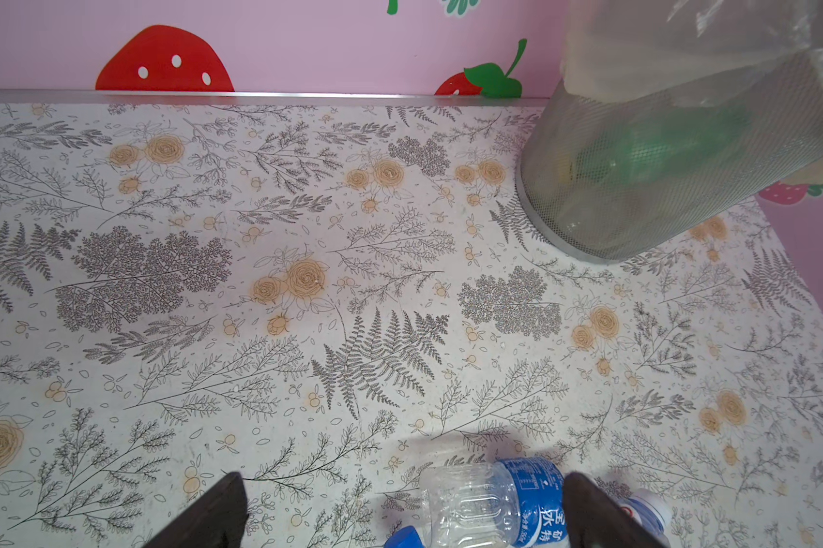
What lateral and vertical jog brings the TCP onto the line toward the white cap? Give it in millimeters. A rough figure will do.
=> right: 226 / down: 201
For this image, determine the depth of the white cap. Give it in millimeters. A rough figure will do.
=> 299
Is 300 millimetres more than the distance from the fingertips to the bottle at (493, 506)? (yes/no)
=> Yes
